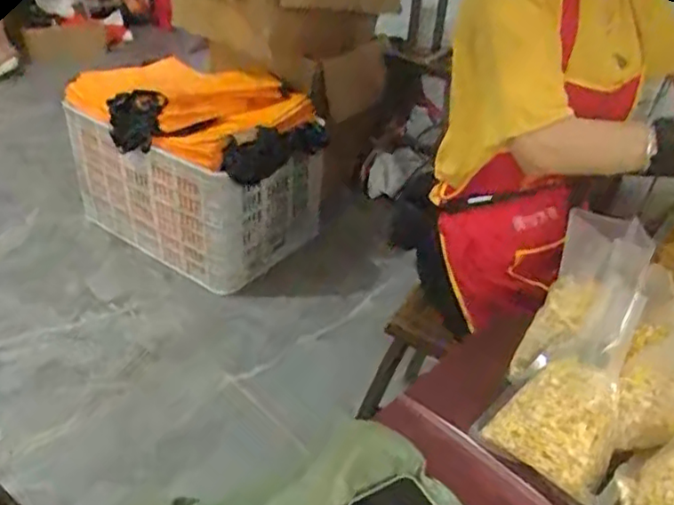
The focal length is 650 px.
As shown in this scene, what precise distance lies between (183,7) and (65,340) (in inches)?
35.67

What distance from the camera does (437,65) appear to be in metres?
1.83

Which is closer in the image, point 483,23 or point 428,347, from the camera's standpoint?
point 483,23

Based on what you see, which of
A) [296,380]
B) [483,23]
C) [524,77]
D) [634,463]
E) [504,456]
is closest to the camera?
[634,463]

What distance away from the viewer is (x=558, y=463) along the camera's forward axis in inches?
24.71

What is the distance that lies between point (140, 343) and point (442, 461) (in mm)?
1022

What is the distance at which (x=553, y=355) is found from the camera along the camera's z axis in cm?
68.9

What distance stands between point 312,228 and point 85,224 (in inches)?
26.65

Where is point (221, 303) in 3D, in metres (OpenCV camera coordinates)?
(-0.294, 0.131, 1.659)

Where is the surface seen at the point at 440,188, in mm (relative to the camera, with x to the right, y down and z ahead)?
(160, -98, 1000)

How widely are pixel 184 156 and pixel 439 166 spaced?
76.1cm

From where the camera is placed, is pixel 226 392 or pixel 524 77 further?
pixel 226 392

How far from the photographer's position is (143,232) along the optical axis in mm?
1758

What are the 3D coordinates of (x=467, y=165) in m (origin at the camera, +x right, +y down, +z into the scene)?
(0.183, -0.122, 0.912)

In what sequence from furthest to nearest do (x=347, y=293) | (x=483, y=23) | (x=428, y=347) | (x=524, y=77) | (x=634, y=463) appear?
(x=347, y=293) → (x=428, y=347) → (x=483, y=23) → (x=524, y=77) → (x=634, y=463)

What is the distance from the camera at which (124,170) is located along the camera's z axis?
5.528ft

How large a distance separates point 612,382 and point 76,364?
4.142 feet

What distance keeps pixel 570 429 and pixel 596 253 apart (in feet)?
0.71

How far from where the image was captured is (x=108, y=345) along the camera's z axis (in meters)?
1.55

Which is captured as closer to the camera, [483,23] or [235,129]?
[483,23]

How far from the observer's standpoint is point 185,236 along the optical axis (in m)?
1.66

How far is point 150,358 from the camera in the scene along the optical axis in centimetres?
151.2

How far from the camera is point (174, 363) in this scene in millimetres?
1548
